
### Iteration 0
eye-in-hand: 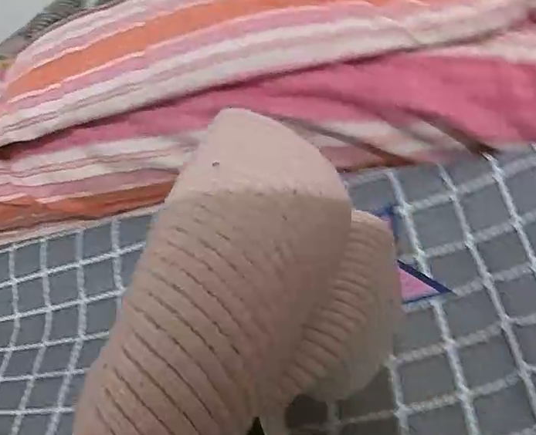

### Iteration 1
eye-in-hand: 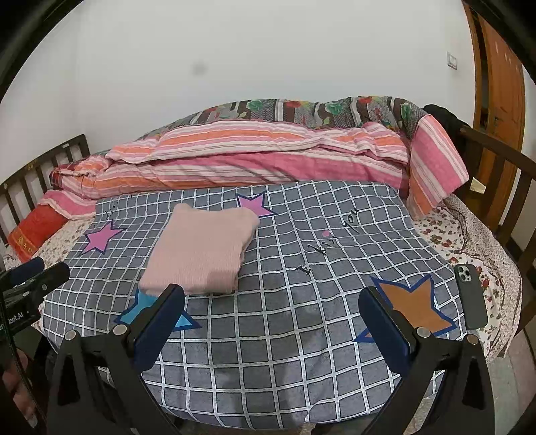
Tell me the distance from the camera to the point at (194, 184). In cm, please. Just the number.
60.2

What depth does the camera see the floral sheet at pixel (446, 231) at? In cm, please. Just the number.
41.1

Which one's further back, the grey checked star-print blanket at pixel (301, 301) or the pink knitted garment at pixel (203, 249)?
pink knitted garment

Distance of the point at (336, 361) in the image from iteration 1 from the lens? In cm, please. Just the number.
22.5

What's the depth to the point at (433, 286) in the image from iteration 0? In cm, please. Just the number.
32.9

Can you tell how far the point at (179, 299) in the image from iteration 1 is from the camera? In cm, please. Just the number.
9.7

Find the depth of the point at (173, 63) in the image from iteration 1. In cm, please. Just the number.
59.6

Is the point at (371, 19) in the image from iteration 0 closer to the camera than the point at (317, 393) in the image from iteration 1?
Nope

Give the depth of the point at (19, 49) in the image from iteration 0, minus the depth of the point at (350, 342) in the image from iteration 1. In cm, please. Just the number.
26.8

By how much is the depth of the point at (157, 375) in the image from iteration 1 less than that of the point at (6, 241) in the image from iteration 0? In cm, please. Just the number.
25.9

